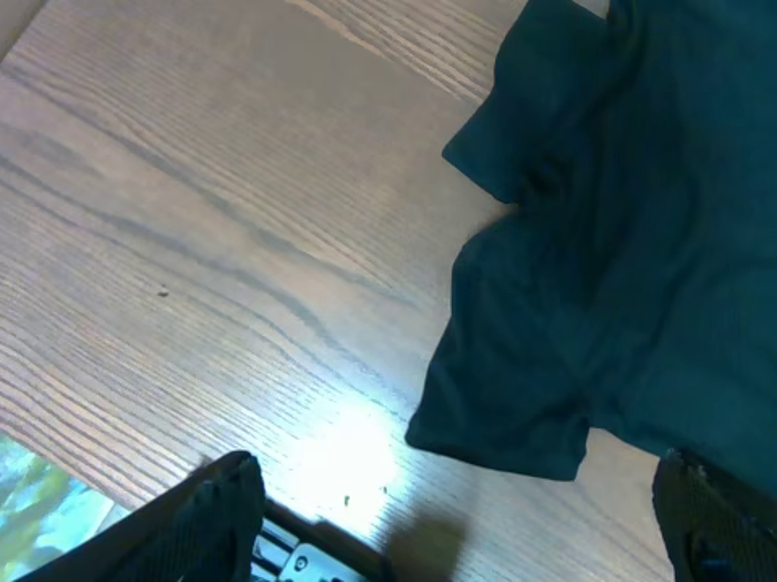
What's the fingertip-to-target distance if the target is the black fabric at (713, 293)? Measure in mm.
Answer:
roughly 432 mm
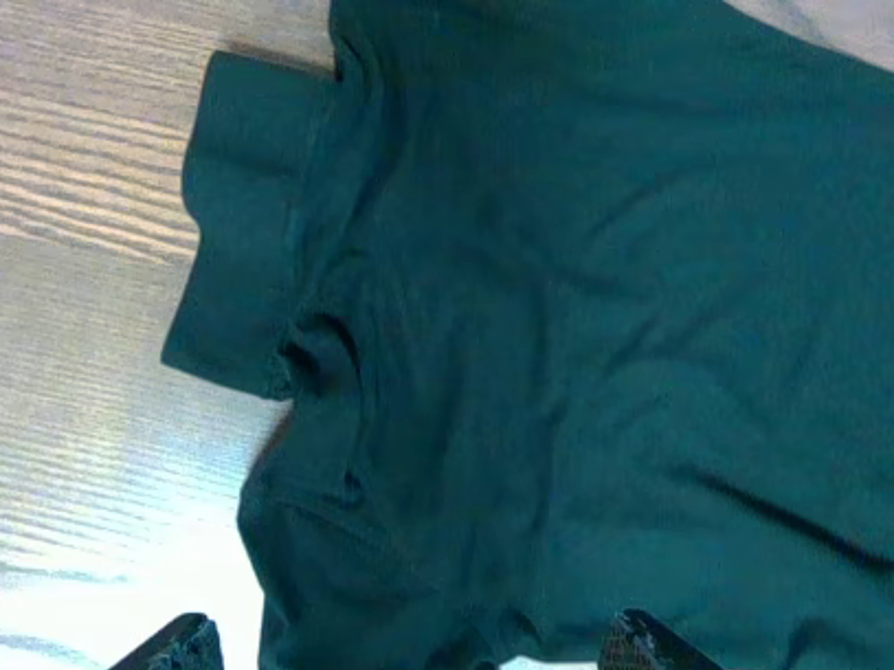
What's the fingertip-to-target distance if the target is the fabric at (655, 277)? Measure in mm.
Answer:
roughly 398 mm
